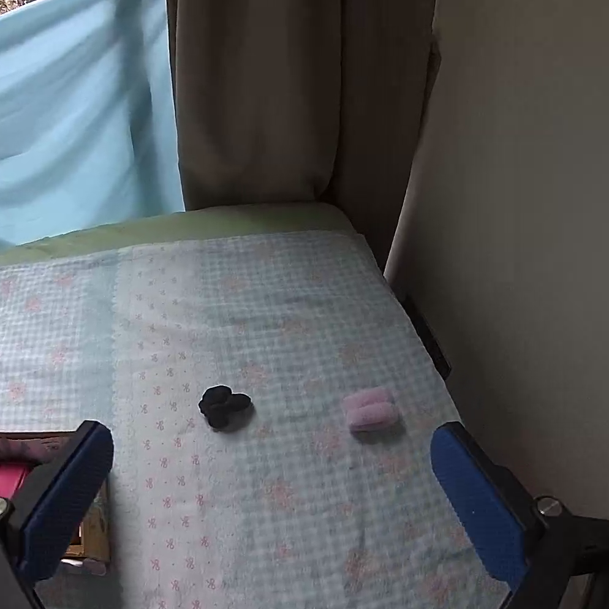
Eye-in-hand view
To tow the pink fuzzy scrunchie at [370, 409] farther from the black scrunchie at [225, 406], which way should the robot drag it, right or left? right
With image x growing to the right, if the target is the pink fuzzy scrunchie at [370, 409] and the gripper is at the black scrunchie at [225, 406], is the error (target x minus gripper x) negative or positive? positive
